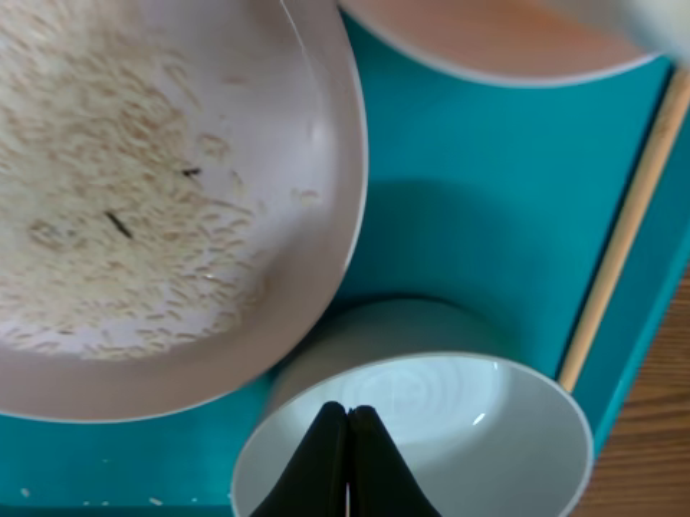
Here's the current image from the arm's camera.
1. From the camera, how far is point (143, 98)?
A: 0.195m
B: 0.133m
B
2. depth from camera for point (132, 237)
A: 0.088m
B: 0.154m
C: 0.268m
D: 0.467m
B
3. How far do you reckon point (633, 305) is from point (542, 289)?
A: 0.094m
B: 0.032m
C: 0.160m
D: 0.055m
B
4. which of point (542, 289) and point (321, 134) does the camera see from farther away
A: point (542, 289)
B: point (321, 134)
A
